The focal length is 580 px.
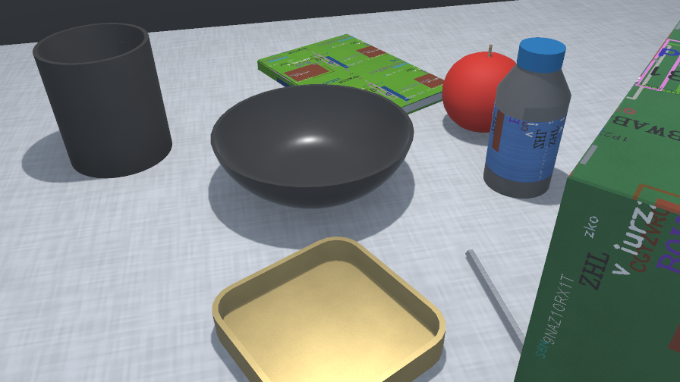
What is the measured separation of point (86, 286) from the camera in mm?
365

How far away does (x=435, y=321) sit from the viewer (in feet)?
1.055

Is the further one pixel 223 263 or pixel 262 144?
pixel 262 144

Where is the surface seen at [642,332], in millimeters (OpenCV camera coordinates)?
(110, 52, 210)

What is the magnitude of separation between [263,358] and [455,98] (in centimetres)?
27.4

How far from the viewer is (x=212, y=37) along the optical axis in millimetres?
705

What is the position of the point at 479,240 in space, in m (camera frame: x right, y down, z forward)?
(0.095, 0.034, 0.394)

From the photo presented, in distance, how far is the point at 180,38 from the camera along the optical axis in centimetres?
70.5

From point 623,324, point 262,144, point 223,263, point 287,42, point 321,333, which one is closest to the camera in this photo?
point 623,324

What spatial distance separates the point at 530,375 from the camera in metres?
0.256

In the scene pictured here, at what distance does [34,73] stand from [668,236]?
638 millimetres

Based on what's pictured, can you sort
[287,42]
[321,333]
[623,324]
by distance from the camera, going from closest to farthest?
1. [623,324]
2. [321,333]
3. [287,42]

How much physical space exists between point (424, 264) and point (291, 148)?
0.546 ft

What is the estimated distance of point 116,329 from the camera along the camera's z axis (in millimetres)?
337

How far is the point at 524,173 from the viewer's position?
418 millimetres

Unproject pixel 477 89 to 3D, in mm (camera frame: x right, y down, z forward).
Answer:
(112, -83, 468)

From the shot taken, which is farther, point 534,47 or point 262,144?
point 262,144

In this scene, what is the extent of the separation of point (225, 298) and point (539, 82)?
0.808ft

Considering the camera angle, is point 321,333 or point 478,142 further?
point 478,142

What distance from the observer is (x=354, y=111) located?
0.486m

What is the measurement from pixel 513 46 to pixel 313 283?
43.8cm

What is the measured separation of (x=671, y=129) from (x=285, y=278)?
0.747 ft

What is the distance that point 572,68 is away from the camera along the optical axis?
61.6 centimetres
